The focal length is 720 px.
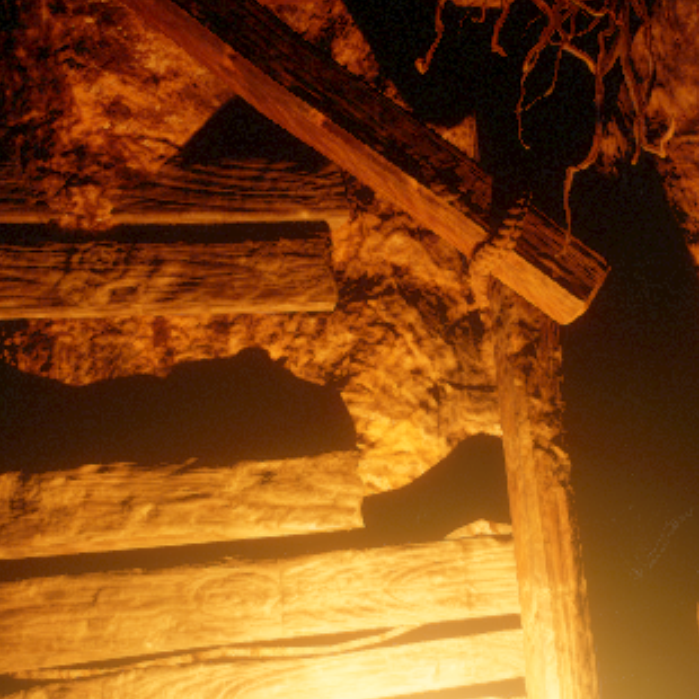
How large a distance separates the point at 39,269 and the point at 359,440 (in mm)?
1103

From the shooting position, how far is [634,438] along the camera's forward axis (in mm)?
2446

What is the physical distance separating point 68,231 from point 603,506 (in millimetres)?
1976

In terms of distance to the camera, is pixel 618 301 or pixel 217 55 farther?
pixel 618 301

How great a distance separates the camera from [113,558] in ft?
7.56

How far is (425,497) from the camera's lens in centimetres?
242

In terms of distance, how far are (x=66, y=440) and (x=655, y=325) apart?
2.06 m

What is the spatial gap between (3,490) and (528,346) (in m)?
1.57

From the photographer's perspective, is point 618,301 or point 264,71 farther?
point 618,301

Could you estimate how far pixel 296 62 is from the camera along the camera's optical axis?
6.85 feet

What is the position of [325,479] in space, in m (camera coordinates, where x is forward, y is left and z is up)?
(2.21, 0.06, -0.41)

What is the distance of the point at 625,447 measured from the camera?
95.7 inches

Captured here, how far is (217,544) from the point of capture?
2392 mm

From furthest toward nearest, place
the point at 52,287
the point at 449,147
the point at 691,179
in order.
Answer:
the point at 691,179
the point at 52,287
the point at 449,147

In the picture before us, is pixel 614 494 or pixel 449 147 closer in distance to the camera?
pixel 449 147

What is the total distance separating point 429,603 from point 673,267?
1.57 metres

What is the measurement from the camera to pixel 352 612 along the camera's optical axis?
213 cm

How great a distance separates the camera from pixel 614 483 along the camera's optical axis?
2.42 meters

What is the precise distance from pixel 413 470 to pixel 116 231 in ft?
3.99

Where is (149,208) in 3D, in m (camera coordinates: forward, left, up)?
(2.38, 0.61, 0.43)

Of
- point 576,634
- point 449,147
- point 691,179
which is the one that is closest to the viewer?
point 576,634

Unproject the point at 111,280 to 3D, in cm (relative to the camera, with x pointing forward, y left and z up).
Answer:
(231, 72, 20)

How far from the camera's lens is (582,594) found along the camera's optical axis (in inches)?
76.4
